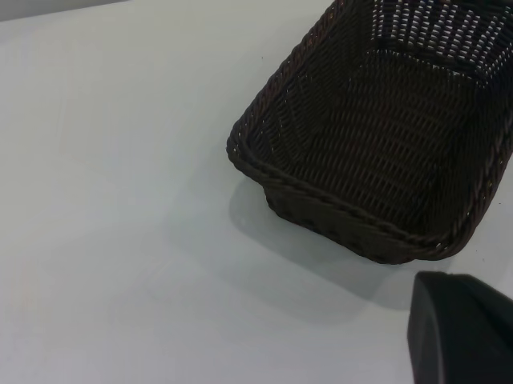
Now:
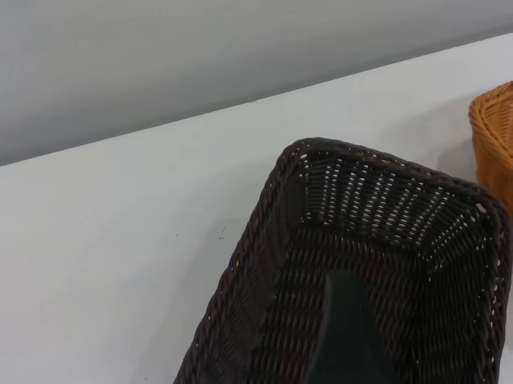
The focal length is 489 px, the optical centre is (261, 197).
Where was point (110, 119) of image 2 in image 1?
out of view
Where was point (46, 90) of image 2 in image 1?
out of view
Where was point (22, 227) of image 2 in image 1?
[127, 46]
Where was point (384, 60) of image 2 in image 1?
out of view
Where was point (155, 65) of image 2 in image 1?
out of view
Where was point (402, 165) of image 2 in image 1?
out of view
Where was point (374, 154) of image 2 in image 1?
out of view
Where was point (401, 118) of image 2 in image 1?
out of view
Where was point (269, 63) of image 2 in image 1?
out of view
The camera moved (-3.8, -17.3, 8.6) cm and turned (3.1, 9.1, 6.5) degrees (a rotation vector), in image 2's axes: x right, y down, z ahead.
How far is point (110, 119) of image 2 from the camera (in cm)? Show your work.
In image 1: out of view, so can't triangulate
Depth by eye ≈ 67.9 cm
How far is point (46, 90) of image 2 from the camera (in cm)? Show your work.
In image 1: out of view, so can't triangulate
Depth by eye ≈ 61.0 cm
